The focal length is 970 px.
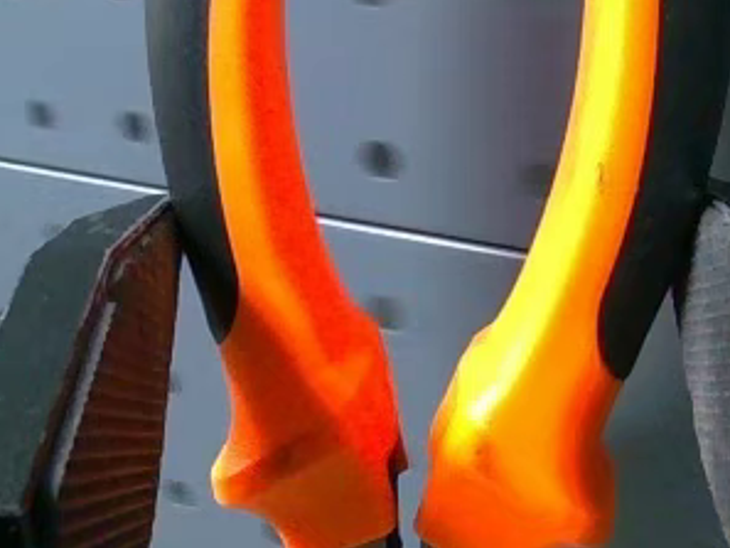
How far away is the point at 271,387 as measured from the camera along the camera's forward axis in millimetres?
90

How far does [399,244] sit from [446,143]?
0.02 meters

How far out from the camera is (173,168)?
86mm

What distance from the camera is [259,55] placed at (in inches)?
3.21

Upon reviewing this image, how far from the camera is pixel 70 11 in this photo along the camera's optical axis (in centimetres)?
16.1

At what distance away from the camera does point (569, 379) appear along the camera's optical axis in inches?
3.40

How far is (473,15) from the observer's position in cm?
12.4

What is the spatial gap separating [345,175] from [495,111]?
0.089 ft

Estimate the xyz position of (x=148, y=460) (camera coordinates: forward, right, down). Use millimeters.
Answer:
(81, -18, 15)

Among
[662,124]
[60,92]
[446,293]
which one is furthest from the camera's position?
[60,92]

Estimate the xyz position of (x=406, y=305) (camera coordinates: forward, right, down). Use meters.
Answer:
(0.148, 0.006, 0.004)

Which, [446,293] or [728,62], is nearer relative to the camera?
[728,62]

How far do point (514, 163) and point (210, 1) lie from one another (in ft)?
0.21

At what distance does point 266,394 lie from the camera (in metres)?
0.09

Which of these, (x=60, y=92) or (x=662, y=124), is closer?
(x=662, y=124)

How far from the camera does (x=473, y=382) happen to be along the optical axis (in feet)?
0.29

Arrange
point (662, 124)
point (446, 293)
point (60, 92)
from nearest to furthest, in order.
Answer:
1. point (662, 124)
2. point (446, 293)
3. point (60, 92)

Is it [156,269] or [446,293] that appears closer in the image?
[156,269]

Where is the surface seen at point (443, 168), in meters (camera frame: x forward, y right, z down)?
(0.136, 0.011, -0.015)

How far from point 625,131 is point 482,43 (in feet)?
0.17

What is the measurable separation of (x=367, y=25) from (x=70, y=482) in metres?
0.09

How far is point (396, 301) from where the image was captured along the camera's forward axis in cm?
14.9
